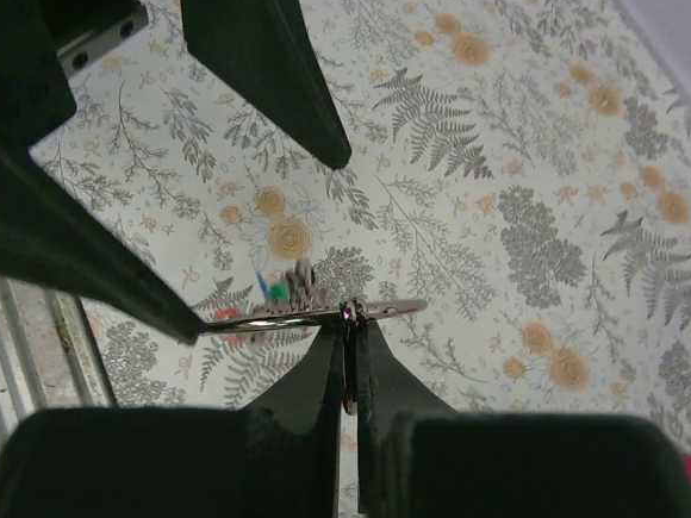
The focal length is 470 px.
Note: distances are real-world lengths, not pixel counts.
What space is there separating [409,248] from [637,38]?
437 mm

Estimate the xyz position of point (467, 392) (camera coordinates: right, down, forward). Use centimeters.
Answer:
(10.9, 11.9, 41.1)

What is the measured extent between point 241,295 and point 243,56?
0.279 metres

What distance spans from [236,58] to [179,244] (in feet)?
0.938

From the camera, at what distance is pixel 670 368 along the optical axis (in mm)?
447

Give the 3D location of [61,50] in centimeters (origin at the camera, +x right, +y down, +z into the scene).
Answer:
(-8.7, -6.4, 14.4)

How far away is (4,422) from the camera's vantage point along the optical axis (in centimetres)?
35.2

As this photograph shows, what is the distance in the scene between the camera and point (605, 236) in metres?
0.484

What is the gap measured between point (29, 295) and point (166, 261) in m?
0.111

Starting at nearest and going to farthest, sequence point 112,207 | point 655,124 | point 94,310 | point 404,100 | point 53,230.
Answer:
point 53,230 → point 94,310 → point 112,207 → point 404,100 → point 655,124

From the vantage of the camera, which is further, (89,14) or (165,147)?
(165,147)

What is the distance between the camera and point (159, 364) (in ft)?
1.250

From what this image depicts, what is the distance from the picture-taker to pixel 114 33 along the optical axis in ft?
0.512

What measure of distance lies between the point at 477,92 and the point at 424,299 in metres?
0.251

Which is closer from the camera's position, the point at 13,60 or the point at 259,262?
the point at 13,60

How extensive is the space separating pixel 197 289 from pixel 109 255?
0.996ft

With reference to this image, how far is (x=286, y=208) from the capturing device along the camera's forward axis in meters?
0.441

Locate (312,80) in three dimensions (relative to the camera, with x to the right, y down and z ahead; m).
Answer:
(-0.010, -0.056, 0.146)

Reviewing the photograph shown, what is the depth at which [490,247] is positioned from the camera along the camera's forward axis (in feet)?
1.507

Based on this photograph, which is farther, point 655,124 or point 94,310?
point 655,124

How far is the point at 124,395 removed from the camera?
1.216 feet

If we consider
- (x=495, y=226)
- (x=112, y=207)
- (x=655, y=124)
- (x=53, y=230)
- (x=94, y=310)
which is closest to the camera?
(x=53, y=230)

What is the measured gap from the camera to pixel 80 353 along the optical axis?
0.376 m
